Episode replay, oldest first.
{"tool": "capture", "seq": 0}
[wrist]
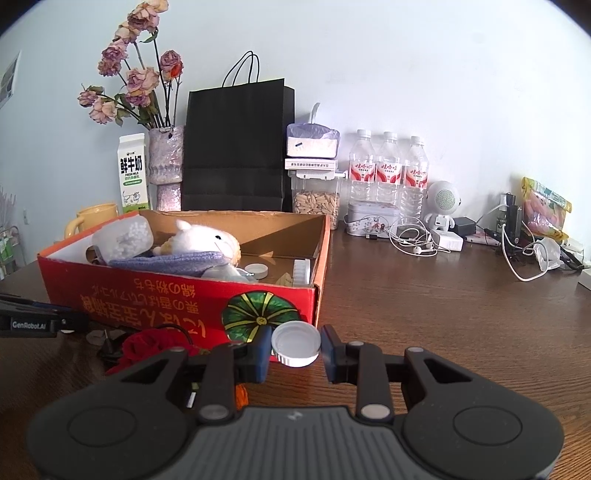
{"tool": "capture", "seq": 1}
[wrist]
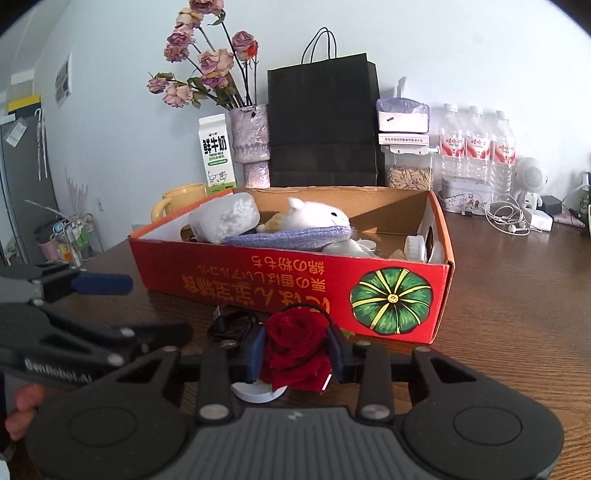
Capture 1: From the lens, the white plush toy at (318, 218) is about 9.7 in away.
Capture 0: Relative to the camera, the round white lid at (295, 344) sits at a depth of 4.9 in.
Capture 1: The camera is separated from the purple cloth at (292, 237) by 8.1 in.
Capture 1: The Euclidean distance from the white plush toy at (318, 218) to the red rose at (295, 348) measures 5.6 in.
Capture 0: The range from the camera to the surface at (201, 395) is 2.4 in.
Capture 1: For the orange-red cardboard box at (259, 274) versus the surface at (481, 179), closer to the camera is the orange-red cardboard box at (259, 274).
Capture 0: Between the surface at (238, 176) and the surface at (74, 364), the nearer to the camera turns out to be the surface at (74, 364).
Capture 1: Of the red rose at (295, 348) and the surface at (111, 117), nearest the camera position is the red rose at (295, 348).
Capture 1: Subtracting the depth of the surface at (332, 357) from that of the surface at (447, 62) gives 12.2 in.
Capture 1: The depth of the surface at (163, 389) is 2.5 in.
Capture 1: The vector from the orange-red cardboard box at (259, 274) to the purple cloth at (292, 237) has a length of 1.6 in.
